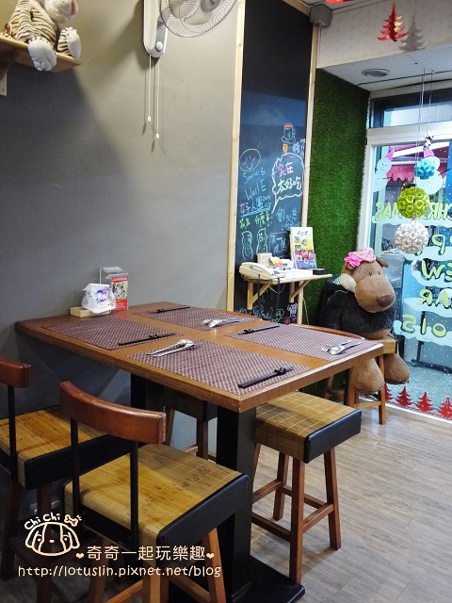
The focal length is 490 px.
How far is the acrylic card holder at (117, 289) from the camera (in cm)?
216.1
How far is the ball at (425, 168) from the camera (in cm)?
324.0
